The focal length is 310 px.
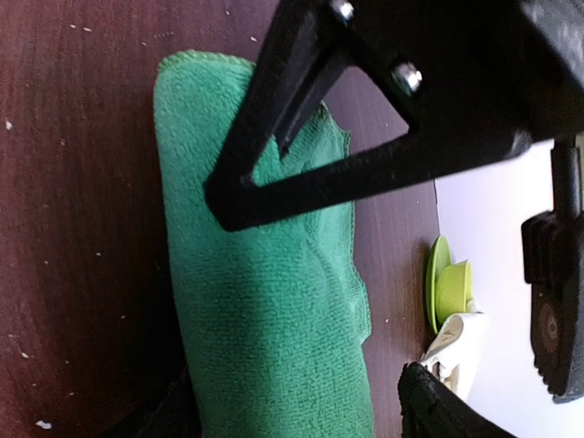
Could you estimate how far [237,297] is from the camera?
0.076 metres

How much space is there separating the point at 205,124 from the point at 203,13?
0.087m

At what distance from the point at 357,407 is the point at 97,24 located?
0.158 metres

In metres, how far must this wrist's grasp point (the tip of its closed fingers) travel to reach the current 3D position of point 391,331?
0.213

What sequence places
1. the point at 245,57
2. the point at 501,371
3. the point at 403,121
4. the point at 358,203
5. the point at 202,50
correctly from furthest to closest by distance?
the point at 501,371 > the point at 403,121 > the point at 358,203 > the point at 245,57 > the point at 202,50

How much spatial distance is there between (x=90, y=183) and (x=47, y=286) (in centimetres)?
3.5

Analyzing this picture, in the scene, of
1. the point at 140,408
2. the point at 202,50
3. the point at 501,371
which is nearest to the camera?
the point at 140,408

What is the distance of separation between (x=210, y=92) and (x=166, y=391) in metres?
0.084

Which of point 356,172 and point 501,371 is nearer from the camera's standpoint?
point 356,172

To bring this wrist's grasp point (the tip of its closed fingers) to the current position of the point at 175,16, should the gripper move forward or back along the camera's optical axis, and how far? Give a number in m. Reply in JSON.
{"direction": "forward", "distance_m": 0.018}

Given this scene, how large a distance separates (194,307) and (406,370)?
0.226ft

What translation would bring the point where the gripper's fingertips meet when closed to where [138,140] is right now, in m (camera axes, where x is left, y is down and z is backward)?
(0.058, -0.082, -0.006)

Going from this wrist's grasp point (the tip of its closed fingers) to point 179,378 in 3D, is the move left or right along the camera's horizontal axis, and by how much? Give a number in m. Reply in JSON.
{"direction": "left", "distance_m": 0.037}

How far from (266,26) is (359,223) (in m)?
0.153

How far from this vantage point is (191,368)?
7.9cm

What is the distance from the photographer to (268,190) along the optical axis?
75 mm

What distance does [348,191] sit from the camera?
6.6cm

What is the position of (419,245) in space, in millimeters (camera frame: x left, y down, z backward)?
(-156, 36, -372)

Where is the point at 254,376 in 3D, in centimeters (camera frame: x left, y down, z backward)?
(1.1, 4.1, -7.2)

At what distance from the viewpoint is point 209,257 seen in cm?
7.9

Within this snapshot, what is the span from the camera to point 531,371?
413 millimetres

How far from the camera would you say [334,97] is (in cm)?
21.9

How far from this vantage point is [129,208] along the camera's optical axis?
0.094m

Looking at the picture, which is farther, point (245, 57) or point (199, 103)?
point (245, 57)

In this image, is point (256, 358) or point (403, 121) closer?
point (256, 358)

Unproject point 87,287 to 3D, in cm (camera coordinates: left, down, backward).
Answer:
(6.5, 2.2, -7.9)

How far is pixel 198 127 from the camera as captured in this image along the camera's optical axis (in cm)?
8.0
